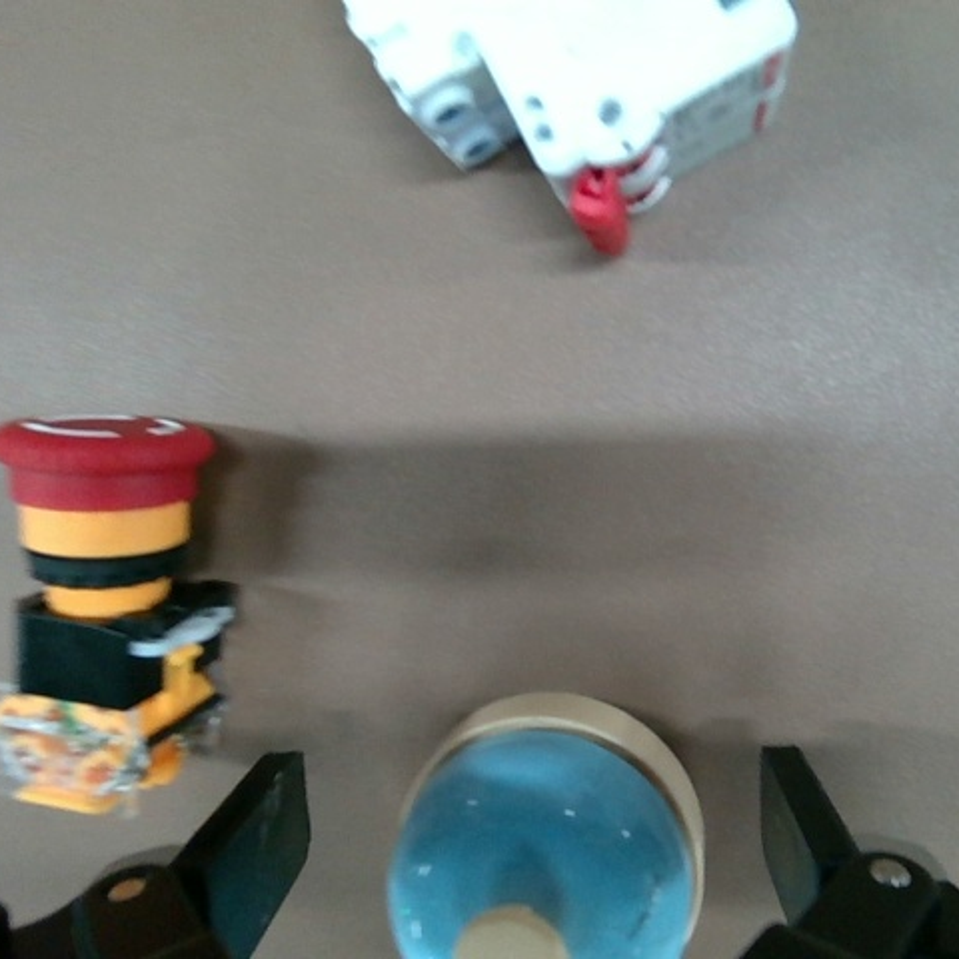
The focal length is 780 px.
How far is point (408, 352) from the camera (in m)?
0.163
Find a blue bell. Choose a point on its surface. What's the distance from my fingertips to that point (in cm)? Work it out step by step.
Where the fingertips would meet: at (532, 764), depth: about 16.4 cm
Blue bell: at (544, 842), depth: about 13.6 cm
Ahead = object depth - fingertip depth = 13.6 - 16.4 = -2.8 cm
Right of the fingertips: about 0.4 cm
Down from the fingertips: about 0.4 cm
Total distance = sqrt(ahead^2 + right^2 + down^2) = sqrt((-2.8)^2 + 0.4^2 + 0.4^2) = 2.9 cm
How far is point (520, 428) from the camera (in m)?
0.161
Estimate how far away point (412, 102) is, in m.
0.126
